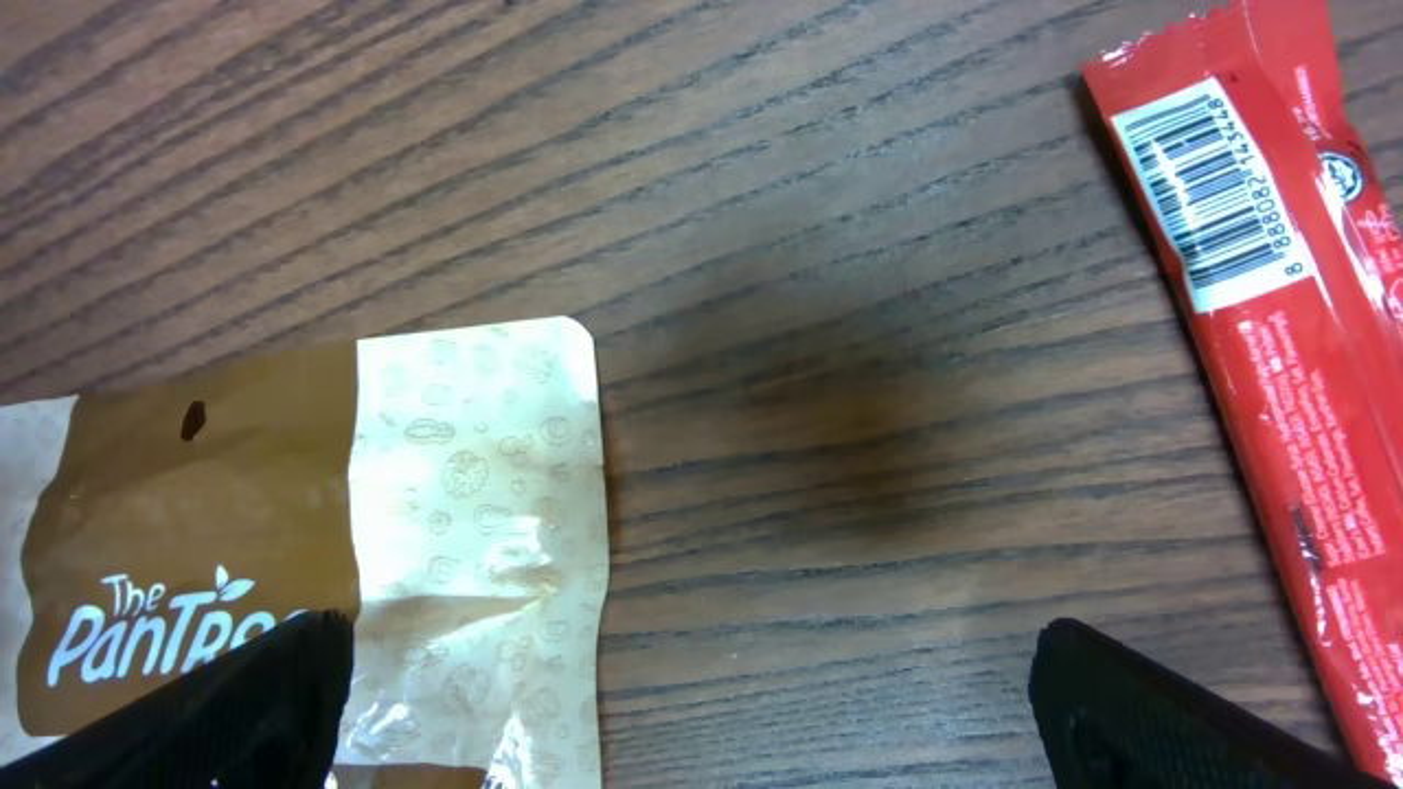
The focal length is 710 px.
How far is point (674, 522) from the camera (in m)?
0.131
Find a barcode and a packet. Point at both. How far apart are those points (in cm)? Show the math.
Barcode: at (1191, 145), depth ≈ 10.5 cm
Packet: at (358, 478), depth ≈ 13.8 cm
Difference across the image ≈ 14.9 cm
Depth difference = 13.8 − 10.5 = 3.3 cm
Straight-line distance = √(difference across the image² + depth difference²) = √(14.9² + 3.3²) = 15.3 cm
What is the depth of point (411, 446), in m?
0.136
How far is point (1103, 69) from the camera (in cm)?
10.9
